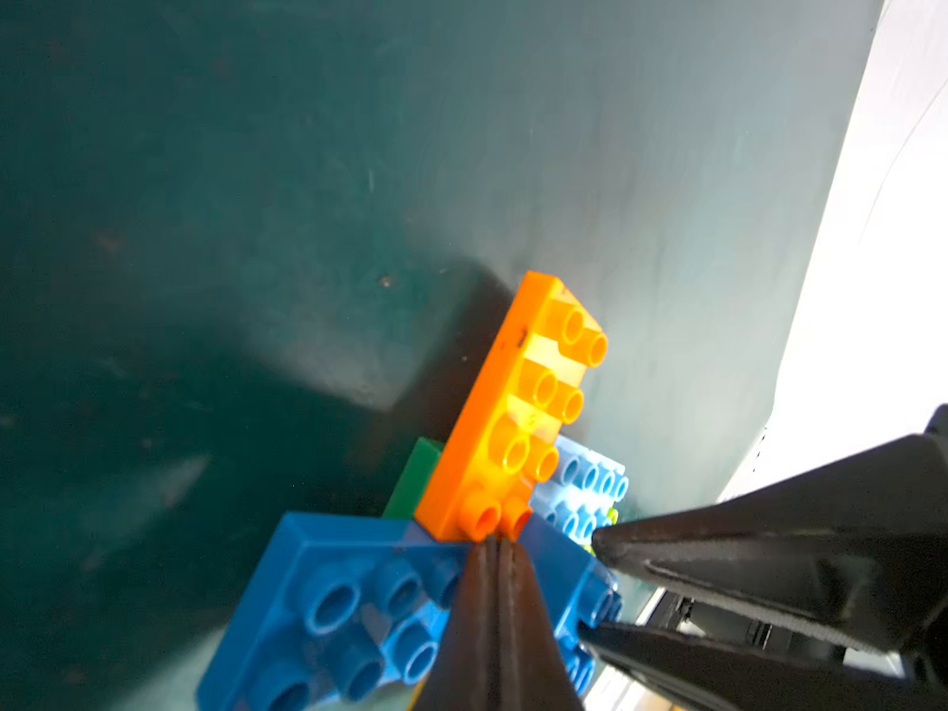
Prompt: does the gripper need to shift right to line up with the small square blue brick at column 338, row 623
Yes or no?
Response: no

